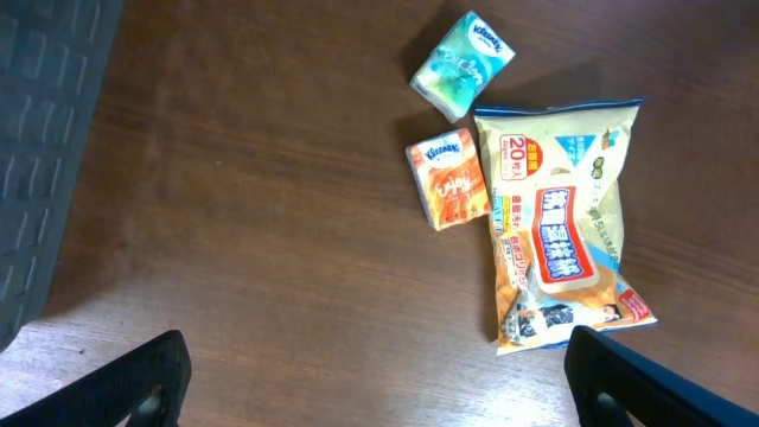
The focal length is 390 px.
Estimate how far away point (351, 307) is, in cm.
34.5
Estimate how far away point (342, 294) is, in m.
0.343
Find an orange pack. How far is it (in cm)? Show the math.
Pixel: (444, 160)
Edge pixels: (436, 137), (464, 222)
Span in the image = √((464 − 436)² + (222 − 137)²) = 89 px
Real span ≈ 7.4 cm
Depth = focal length × real span / span in the image = 390 × 7.4 / 89 = 32.4 cm
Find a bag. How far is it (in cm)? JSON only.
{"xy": [554, 150], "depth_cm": 31.9}
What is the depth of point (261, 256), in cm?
33.3
